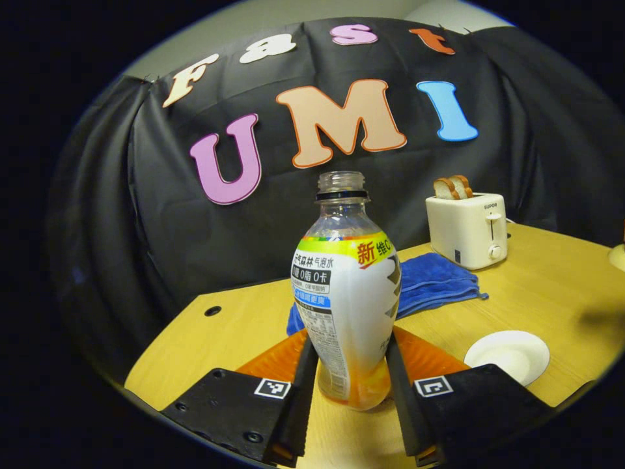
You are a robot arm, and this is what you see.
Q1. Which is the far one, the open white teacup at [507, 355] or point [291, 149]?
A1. point [291, 149]

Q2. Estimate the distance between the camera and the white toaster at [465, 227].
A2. roughly 12.4 inches

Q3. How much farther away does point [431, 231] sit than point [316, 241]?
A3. roughly 15.1 inches

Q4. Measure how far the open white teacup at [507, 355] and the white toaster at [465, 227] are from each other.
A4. roughly 11.2 inches

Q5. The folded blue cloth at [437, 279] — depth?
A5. roughly 11.7 inches

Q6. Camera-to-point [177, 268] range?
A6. roughly 25.0 inches

